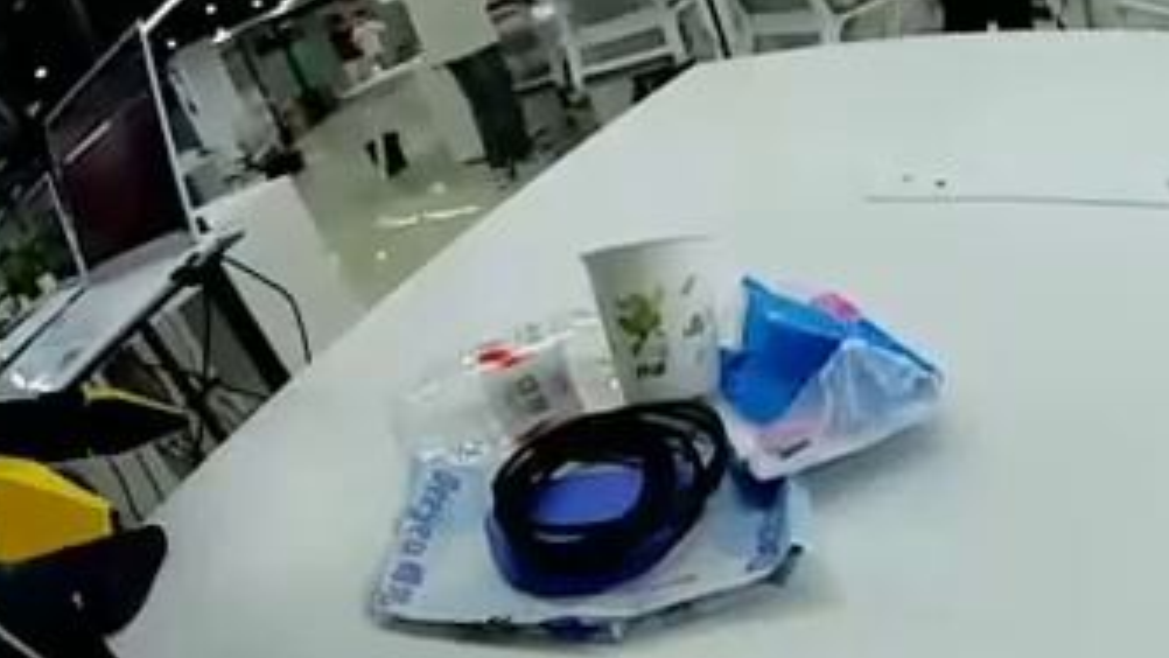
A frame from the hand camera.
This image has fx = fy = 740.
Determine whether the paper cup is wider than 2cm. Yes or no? Yes.
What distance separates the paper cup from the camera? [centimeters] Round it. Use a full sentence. The image puts the paper cup at a depth of 35cm.
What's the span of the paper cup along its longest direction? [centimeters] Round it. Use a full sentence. A ruler laid along the paper cup would read about 8cm.
